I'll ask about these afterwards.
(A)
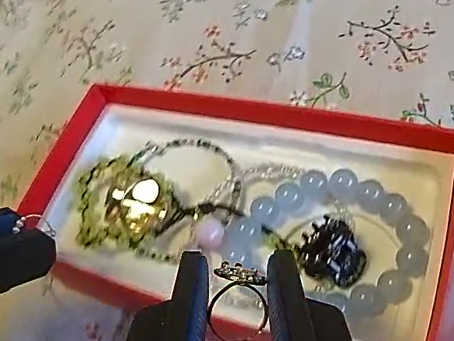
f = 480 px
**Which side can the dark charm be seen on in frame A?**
right

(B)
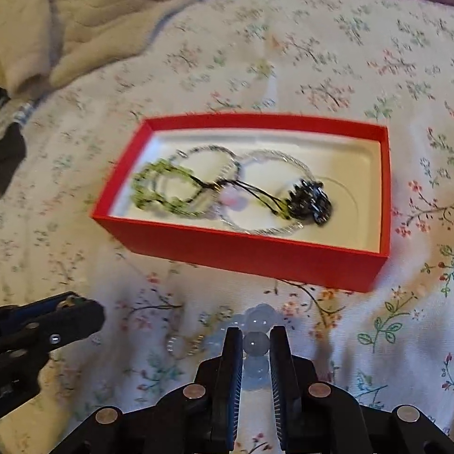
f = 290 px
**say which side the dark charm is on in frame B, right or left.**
right

